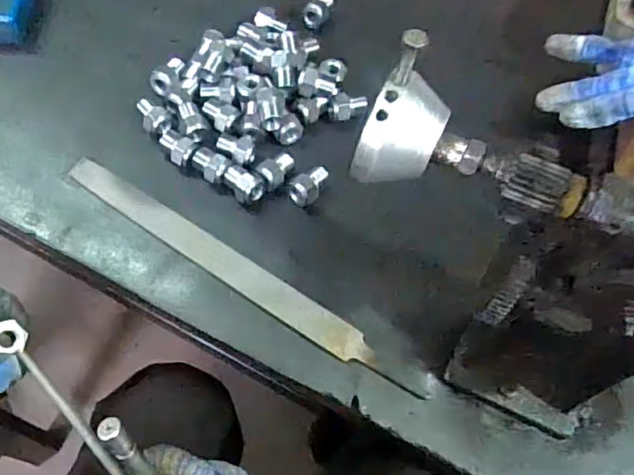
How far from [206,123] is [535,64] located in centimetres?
29.9

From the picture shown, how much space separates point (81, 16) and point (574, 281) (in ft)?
1.451

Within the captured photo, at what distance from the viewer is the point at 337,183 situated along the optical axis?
1.412 ft

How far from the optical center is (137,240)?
15.90 inches

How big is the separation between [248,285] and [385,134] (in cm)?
18.2

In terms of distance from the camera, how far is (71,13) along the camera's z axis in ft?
1.593

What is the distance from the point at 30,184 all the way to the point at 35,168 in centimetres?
1.5

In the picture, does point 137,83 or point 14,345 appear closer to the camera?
point 14,345

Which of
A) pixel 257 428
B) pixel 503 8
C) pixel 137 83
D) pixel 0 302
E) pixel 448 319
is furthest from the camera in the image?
pixel 257 428

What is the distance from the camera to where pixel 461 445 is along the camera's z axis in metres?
0.375

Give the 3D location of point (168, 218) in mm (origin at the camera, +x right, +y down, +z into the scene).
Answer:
(-113, -14, 411)

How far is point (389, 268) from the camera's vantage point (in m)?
0.411

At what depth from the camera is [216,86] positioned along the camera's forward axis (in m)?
0.455

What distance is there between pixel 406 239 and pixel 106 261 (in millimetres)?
216

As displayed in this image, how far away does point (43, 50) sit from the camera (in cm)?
46.9

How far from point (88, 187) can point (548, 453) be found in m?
0.366

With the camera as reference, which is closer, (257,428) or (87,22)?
(87,22)

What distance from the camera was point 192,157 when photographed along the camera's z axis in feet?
1.384

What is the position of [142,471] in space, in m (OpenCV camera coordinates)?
(-0.083, 0.111, 0.255)

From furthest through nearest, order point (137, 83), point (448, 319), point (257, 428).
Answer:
point (257, 428)
point (137, 83)
point (448, 319)

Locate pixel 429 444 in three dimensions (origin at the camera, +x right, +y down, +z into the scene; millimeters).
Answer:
(68, 132, 372)

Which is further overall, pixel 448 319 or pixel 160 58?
pixel 160 58

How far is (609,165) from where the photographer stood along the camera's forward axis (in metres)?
0.486
